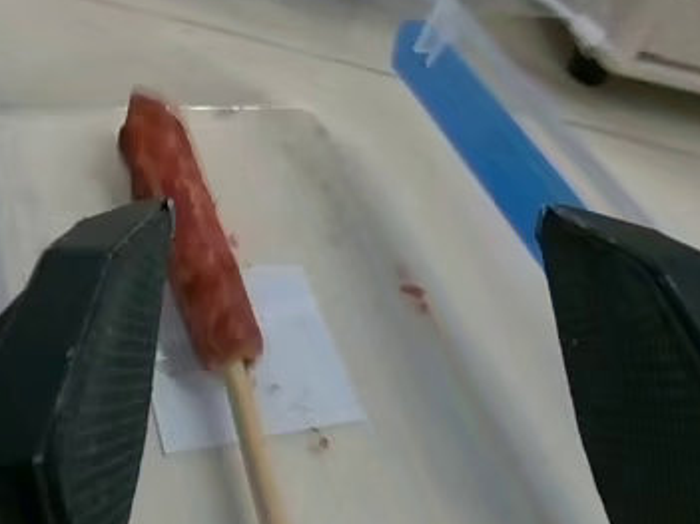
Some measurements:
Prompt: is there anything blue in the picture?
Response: yes, a long blue strip

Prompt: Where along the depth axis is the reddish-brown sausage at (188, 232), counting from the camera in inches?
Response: 7.2 inches.

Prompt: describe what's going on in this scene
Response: a reddish-brown sausage on a wooden stick is lying in a pale, see-through tray, partly over a white square of paper, with a few crumbs around it. two dark gripper fingers come in from the left and right sides. a long blue strip with clear plastic next to it lies off to the upper right on a light surface.

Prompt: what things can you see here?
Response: a sausage on a stick, a white paper square, a clear tray, a blue strip, dark gripper fingers

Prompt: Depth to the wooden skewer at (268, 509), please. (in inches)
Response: 6.3 inches.

